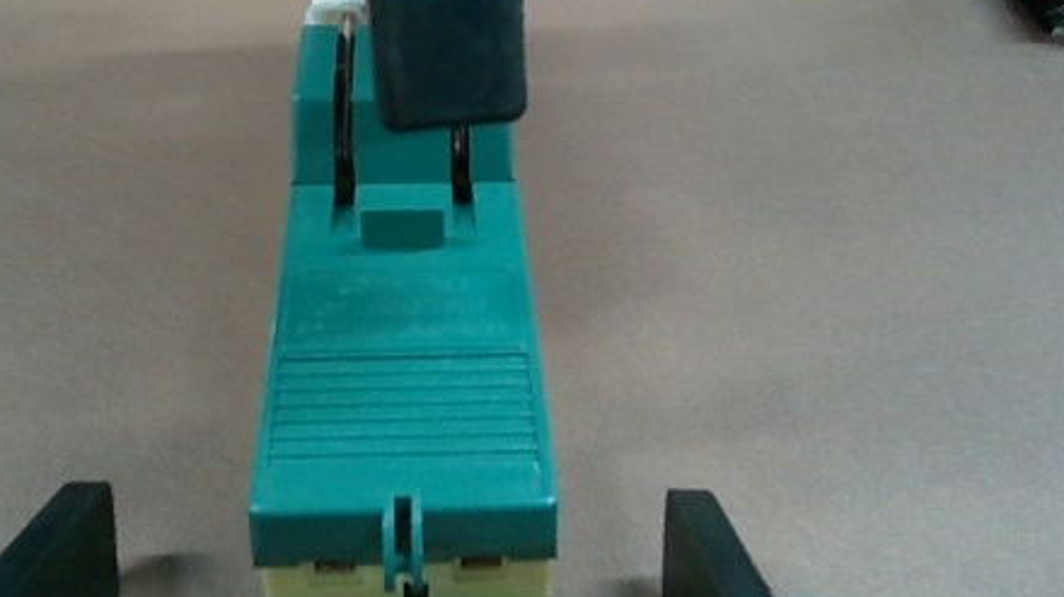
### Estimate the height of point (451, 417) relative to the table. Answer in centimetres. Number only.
3.1

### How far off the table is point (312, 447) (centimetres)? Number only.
3.1

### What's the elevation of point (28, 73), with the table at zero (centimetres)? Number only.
0.0

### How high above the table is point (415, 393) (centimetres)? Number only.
3.1

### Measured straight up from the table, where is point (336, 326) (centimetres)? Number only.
3.1

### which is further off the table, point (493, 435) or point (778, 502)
point (493, 435)

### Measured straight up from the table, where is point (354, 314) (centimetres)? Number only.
3.1

